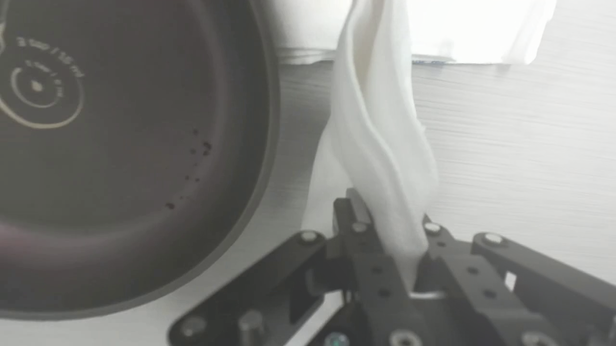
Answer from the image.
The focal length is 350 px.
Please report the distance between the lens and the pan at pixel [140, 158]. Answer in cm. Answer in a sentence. I'd estimate 26.4 centimetres.
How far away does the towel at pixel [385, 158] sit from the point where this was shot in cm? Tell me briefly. 13.1 centimetres, roughly.
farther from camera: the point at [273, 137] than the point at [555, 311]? Yes.
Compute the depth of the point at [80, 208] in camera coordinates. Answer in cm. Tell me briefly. 27.5 centimetres from the camera.
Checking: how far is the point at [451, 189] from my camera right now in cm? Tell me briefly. Approximately 30.4 centimetres.
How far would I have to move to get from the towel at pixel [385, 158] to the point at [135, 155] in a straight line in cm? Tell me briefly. ~20.5 centimetres
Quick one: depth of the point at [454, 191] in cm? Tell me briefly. About 30.5 centimetres from the camera.
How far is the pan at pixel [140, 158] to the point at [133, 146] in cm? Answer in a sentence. It's about 1.0 centimetres.
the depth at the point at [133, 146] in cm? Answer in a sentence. The camera is 26.0 centimetres from the point at [133, 146].
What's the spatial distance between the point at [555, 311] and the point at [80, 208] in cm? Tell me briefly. Looks like 30.4 centimetres.
